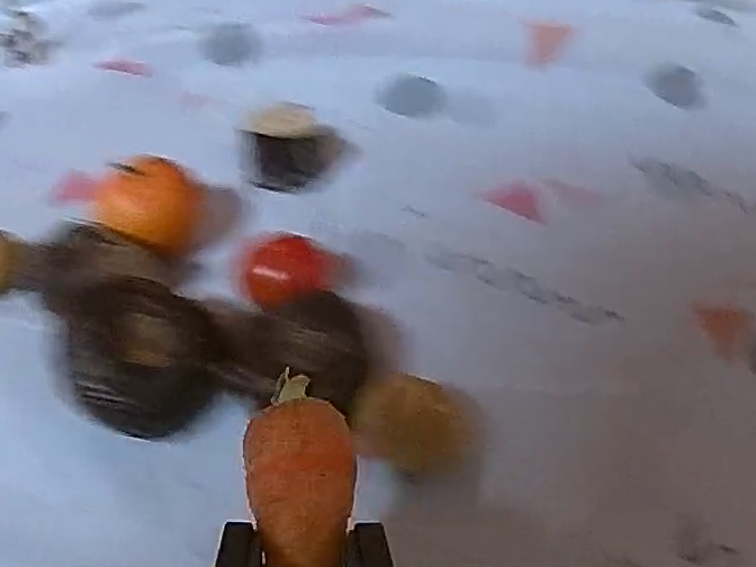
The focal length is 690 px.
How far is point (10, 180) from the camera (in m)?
0.289
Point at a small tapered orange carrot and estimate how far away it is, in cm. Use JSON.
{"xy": [300, 443], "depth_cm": 12.4}
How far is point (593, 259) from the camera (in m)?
0.237
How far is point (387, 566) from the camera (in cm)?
10.4
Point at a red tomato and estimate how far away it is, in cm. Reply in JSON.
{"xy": [281, 266], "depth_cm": 21.5}
